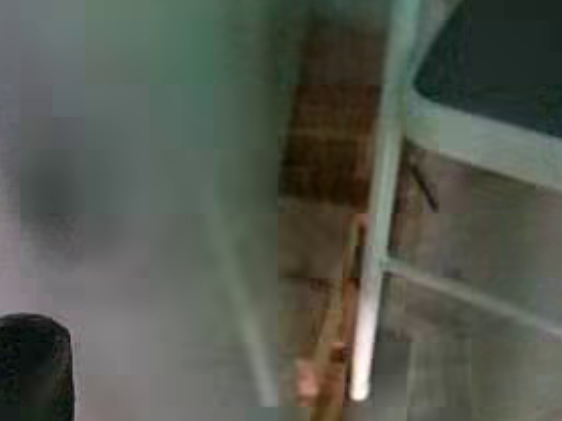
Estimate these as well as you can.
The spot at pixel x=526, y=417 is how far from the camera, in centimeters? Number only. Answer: 86.8
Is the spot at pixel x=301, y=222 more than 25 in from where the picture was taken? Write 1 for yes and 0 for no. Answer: 1
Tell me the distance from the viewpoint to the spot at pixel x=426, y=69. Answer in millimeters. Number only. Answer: 605
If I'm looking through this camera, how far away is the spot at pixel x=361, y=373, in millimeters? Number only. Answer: 835
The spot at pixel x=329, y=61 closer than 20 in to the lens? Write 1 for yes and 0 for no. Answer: 0
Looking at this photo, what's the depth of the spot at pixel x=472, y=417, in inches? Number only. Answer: 34.3
